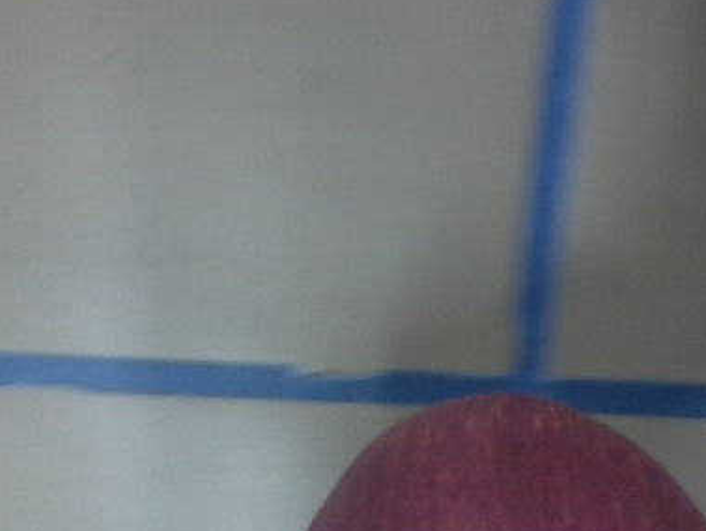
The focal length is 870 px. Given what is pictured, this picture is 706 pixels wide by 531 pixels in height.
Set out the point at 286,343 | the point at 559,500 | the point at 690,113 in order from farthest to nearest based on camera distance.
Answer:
the point at 286,343 > the point at 690,113 > the point at 559,500

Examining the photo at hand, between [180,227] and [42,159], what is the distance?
0.04 meters

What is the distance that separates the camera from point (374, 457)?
0.14 metres

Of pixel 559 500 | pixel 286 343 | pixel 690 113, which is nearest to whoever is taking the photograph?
pixel 559 500

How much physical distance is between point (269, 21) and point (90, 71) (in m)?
0.05

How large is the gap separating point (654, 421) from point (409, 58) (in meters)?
0.11

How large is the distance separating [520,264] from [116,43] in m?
0.11

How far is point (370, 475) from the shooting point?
0.458 ft

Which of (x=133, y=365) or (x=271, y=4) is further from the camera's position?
(x=133, y=365)

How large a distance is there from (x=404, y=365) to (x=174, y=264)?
2.57 inches

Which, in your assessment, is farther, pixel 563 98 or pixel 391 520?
pixel 563 98

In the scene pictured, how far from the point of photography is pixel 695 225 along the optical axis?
0.21 m

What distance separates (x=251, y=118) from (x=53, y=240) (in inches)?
2.40

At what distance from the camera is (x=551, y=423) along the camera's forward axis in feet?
0.46

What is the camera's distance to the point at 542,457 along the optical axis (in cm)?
13.2

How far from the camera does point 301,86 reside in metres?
0.22

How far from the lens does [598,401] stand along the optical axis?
0.738ft

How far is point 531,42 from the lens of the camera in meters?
0.21

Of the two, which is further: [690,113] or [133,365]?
[133,365]

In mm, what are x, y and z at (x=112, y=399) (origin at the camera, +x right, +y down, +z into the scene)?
(-65, 36, 240)

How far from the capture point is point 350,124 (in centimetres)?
22.0

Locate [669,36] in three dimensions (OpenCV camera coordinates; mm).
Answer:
(76, -55, 208)

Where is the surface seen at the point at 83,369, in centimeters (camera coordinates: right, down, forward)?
(-7.2, 2.8, 23.9)
